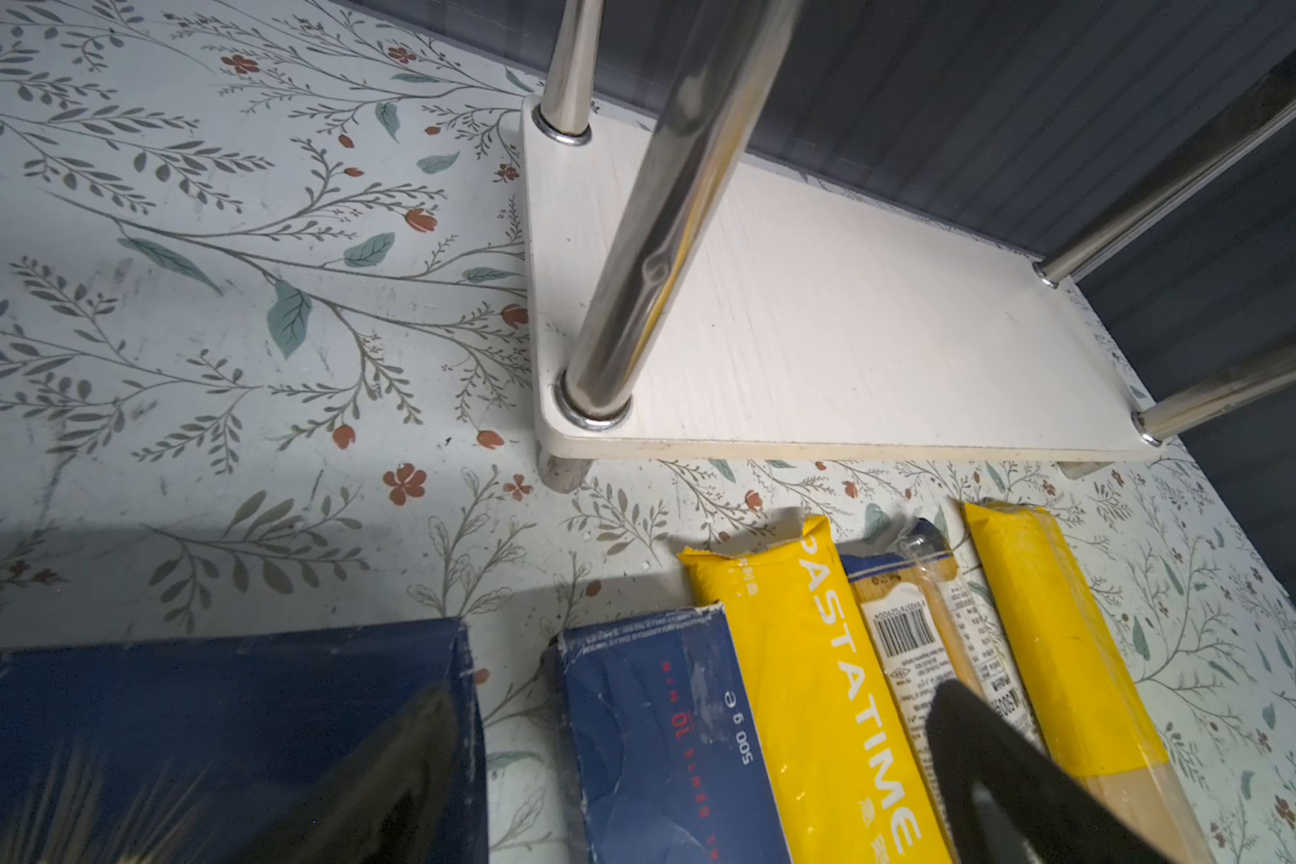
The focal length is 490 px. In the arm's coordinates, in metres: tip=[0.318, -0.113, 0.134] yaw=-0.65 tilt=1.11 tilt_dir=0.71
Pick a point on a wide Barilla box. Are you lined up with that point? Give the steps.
Wide Barilla box: pixel (669, 757)
Spot straight below the gripper: (584, 745)
Offset right in the picture ≈ 0.029 m
Offset up in the picture ≈ -0.003 m
Picture right, in the arm's axes = (cos(yaw), sin(yaw)) = (cos(-0.65), sin(-0.65)) = (0.796, -0.605)
Picture up, in the arm's axes = (-sin(yaw), cos(yaw)) = (0.605, 0.796)
Move = offset right × picture right + offset up × picture up = 0.029 × (0.796, -0.605) + (-0.003) × (0.605, 0.796) = (0.021, -0.020) m
New position = tip + move = (0.318, -0.113) + (0.021, -0.020) = (0.339, -0.133) m
Distance to move = √(0.021² + (-0.020)²) = 0.029 m
Lined up (within 0.02 m)? 0.029 ≥ 0.02, so no
